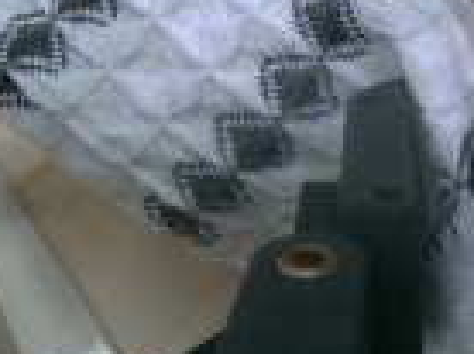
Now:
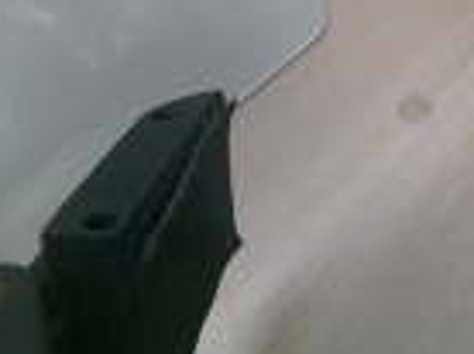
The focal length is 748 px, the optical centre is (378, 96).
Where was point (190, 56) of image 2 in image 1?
out of view
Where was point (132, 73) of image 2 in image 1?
out of view
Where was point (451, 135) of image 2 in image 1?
out of view
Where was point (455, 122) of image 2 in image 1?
out of view
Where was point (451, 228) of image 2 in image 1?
out of view
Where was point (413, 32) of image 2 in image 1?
out of view
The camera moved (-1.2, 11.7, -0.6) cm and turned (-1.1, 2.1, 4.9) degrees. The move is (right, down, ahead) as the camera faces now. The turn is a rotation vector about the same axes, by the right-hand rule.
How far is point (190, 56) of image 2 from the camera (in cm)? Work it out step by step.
In image 1: out of view, so can't triangulate
Estimated depth: about 15.6 cm
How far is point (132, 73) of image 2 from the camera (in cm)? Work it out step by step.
In image 1: out of view, so can't triangulate
Estimated depth: about 15.4 cm
